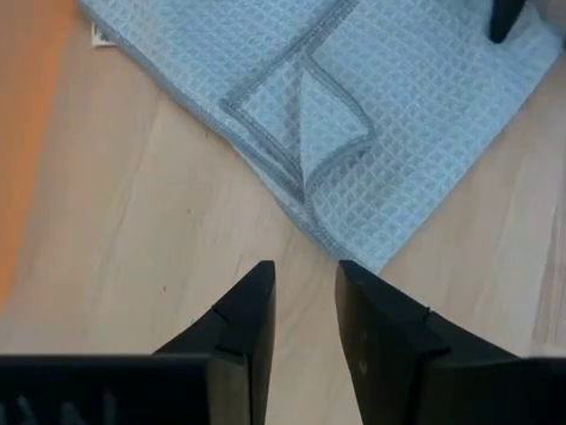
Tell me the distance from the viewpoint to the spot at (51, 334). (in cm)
21.7
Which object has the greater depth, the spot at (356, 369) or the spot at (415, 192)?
spot at (415, 192)
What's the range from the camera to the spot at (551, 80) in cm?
23.8
